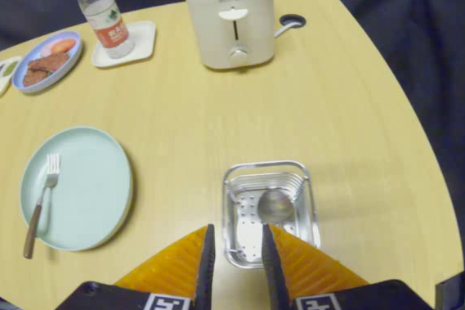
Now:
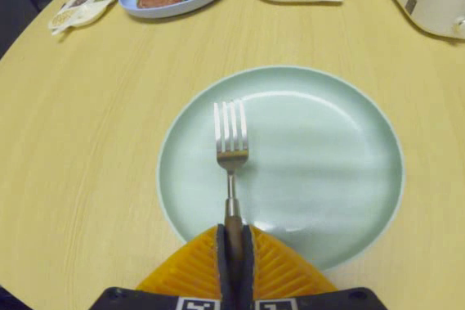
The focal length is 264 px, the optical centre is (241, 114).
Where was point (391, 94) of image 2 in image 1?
[156, 134]
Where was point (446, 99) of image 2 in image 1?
[209, 130]
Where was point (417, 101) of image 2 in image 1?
[177, 136]
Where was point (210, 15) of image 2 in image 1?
[64, 85]
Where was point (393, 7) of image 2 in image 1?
[195, 47]
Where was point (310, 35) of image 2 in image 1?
[114, 94]
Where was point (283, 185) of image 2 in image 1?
[76, 202]
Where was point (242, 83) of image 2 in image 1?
[58, 140]
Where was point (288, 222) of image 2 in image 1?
[79, 224]
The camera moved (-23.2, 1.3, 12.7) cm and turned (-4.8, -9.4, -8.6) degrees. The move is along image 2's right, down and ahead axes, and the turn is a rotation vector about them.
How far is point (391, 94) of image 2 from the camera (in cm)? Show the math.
Same point in image 1: (156, 134)
Lens distortion: too large to triangulate
Estimated depth ≈ 26.1 cm
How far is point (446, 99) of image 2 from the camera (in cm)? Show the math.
Same point in image 1: (209, 130)
Lens distortion: too large to triangulate
Estimated depth ≈ 24.5 cm
